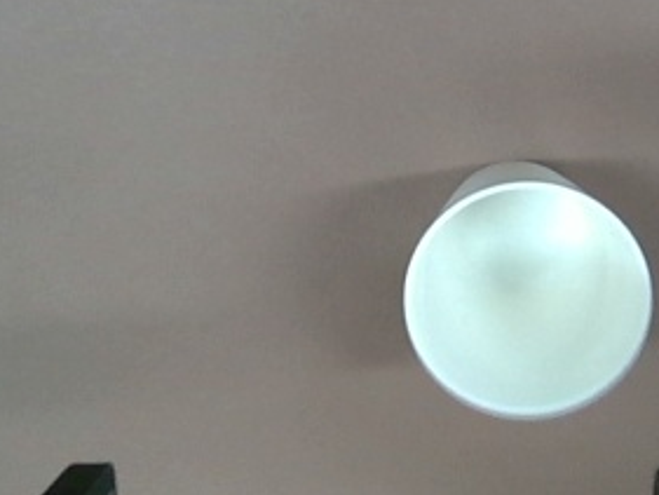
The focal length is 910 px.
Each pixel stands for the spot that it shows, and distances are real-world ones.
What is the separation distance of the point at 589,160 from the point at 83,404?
0.772ft

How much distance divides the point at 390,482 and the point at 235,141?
0.16m

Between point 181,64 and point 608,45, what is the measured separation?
0.543 ft

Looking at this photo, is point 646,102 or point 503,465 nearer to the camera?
point 646,102

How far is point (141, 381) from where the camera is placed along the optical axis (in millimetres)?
400

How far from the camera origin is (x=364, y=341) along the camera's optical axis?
1.254 feet

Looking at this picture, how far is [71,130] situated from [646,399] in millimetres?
259

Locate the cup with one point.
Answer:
(528, 299)

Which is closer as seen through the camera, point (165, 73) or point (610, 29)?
point (610, 29)

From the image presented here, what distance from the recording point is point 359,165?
14.21 inches

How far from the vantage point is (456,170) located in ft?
1.17

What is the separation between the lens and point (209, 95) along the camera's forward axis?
0.36m

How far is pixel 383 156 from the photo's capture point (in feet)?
1.18

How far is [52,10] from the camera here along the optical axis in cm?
35.8

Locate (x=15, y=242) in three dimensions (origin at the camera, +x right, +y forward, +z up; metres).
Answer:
(-0.126, 0.388, 0.003)

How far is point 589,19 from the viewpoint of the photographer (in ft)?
1.09

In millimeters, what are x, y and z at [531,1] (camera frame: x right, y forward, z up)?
(77, 334, 94)

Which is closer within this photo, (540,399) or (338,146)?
(540,399)
